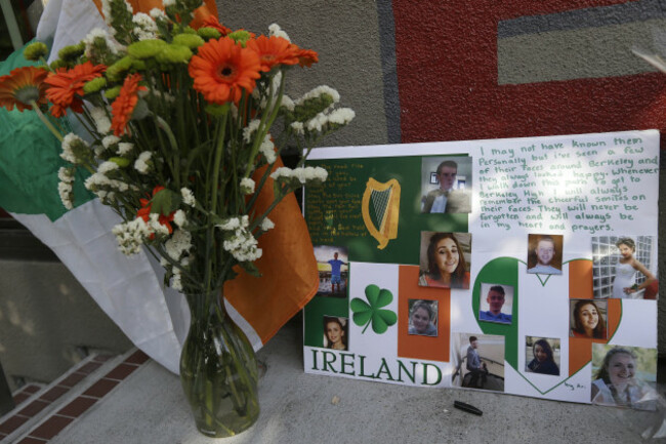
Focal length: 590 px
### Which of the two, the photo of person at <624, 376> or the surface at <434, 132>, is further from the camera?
the surface at <434, 132>

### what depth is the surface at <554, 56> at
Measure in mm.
990 mm

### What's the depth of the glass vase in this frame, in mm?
889 mm

